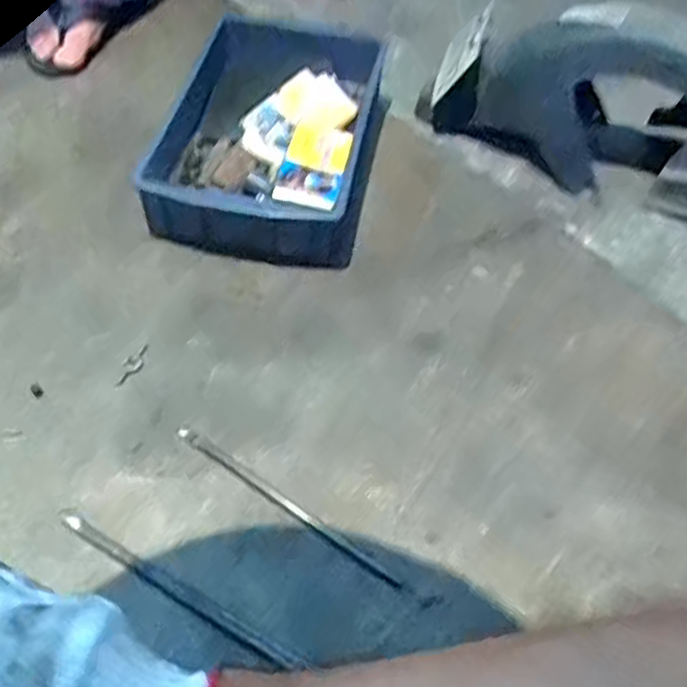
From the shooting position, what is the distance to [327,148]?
0.913 metres

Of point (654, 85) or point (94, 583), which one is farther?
point (654, 85)

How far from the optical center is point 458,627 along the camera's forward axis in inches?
23.39

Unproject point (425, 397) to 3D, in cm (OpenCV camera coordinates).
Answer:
(8.4, 5.5, 73.9)

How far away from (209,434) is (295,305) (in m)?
0.179

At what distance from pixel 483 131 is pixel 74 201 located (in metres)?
0.583

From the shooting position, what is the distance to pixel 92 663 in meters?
0.267

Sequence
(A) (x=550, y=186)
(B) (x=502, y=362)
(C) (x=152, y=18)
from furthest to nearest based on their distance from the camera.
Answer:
(C) (x=152, y=18), (A) (x=550, y=186), (B) (x=502, y=362)

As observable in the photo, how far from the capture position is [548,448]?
700 mm

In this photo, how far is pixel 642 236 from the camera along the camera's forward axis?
1021mm

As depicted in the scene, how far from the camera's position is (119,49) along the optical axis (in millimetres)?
1119

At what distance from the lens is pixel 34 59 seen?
1.071m

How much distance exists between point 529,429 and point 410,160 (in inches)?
17.54

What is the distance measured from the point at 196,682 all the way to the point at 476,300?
61.4cm

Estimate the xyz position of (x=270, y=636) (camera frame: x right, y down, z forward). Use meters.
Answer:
(-0.059, 0.238, 0.581)

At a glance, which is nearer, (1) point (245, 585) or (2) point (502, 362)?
(1) point (245, 585)

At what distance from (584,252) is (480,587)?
1.566 feet

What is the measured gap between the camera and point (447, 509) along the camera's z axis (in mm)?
659

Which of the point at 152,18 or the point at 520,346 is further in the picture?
the point at 152,18

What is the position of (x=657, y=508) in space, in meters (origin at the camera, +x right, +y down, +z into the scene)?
(0.300, 0.158, 0.687)

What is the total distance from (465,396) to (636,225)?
0.459 meters

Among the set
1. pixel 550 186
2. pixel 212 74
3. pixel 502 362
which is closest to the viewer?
pixel 502 362

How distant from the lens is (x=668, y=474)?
28.87 inches
